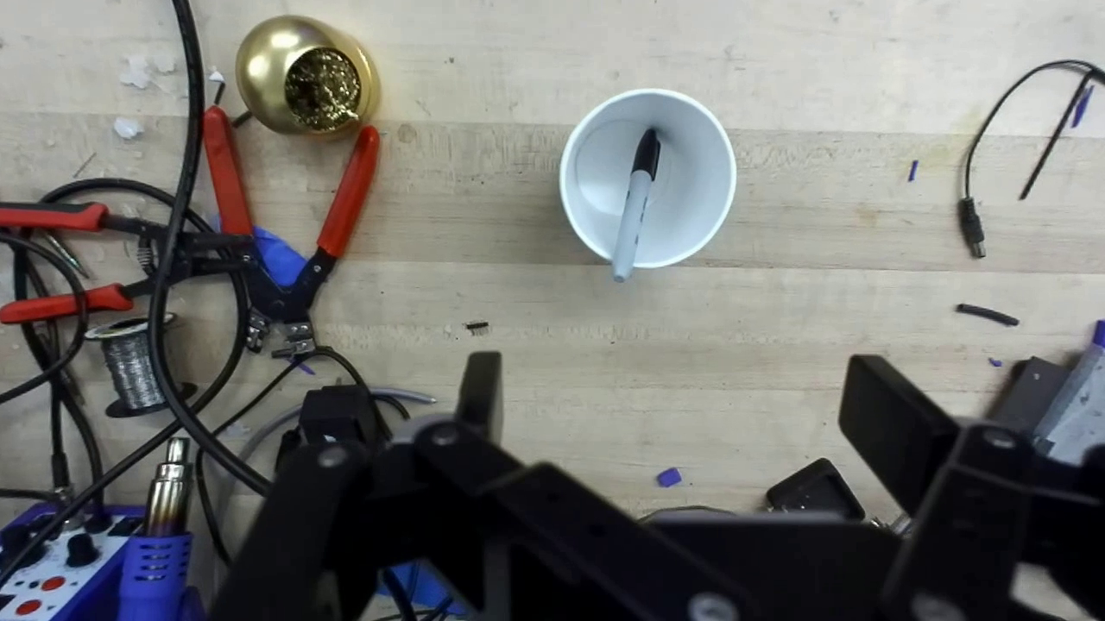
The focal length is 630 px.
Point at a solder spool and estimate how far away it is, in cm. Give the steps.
Location: (124, 341)
Edge pixels: (114, 321), (135, 416)
Apparent size = sqrt((135 - 114)**2 + (416 - 321)**2) = 97 px
Physical size ~ 6.2 cm
Depth = focal length * physical size / apparent size = 630 * 6.2 / 97 = 40.3 cm
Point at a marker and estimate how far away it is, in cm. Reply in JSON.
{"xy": [646, 160], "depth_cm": 37.2}
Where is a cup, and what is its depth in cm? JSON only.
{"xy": [692, 191], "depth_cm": 36.7}
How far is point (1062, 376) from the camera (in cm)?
45.9
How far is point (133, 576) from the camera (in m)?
0.386
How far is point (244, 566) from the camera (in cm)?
8.3
